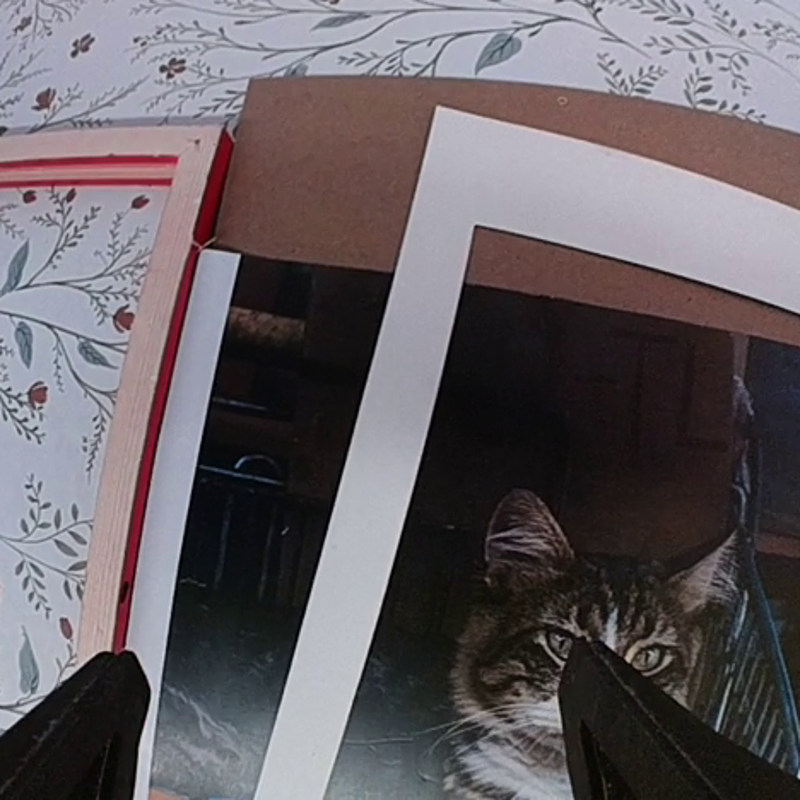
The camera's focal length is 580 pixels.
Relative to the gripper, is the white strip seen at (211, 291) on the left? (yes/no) Yes.
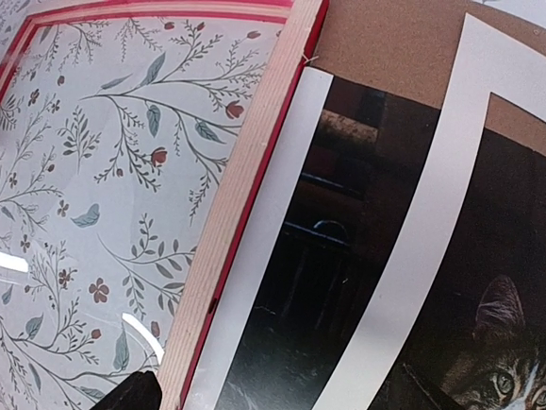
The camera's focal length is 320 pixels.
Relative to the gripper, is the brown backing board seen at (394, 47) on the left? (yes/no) No.
